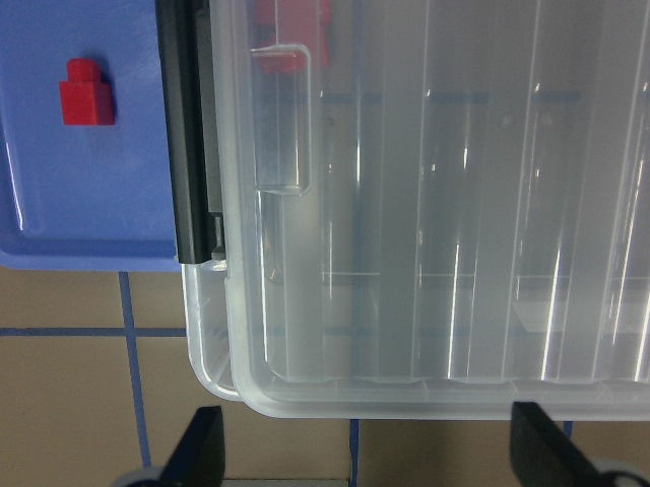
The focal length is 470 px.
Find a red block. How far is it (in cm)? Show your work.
Location: (86, 103)
Edge pixels: (81, 59), (88, 125)
Size in the image = √((88 - 81)² + (125 - 59)²) = 66 px
Physical size ≈ 5.7 cm
Depth = focal length × physical size / size in the image = 470 × 5.7 / 66 = 40.6 cm
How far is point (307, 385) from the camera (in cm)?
32.2
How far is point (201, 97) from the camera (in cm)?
27.4
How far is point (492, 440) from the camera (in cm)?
53.4
